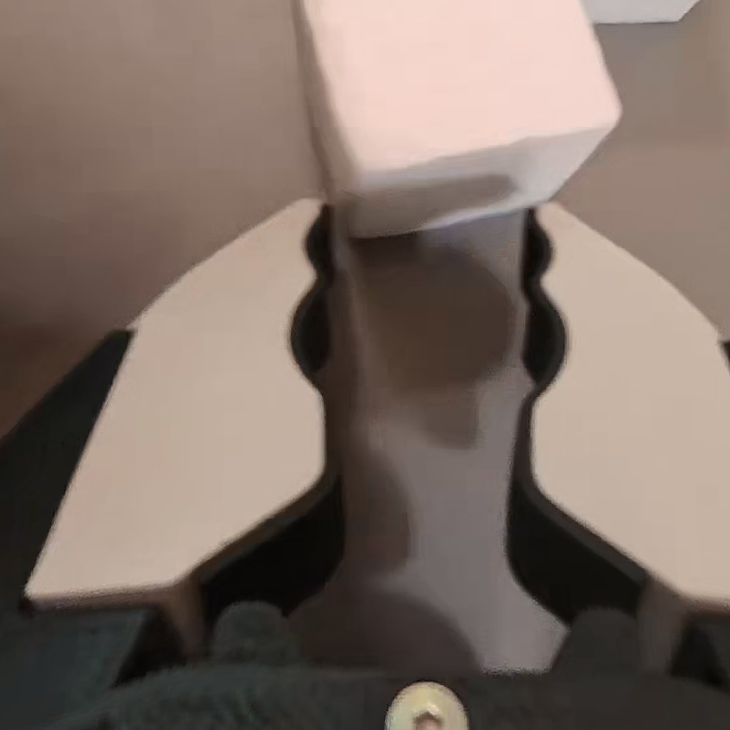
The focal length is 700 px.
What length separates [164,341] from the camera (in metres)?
0.096

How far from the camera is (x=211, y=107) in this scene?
0.159 metres

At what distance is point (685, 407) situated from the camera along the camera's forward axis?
0.082 metres

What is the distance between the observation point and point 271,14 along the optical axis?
0.161 m

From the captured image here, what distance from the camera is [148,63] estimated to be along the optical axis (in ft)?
0.522

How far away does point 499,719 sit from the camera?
56mm

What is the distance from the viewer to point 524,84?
11.0 centimetres

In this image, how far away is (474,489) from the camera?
6.14 inches
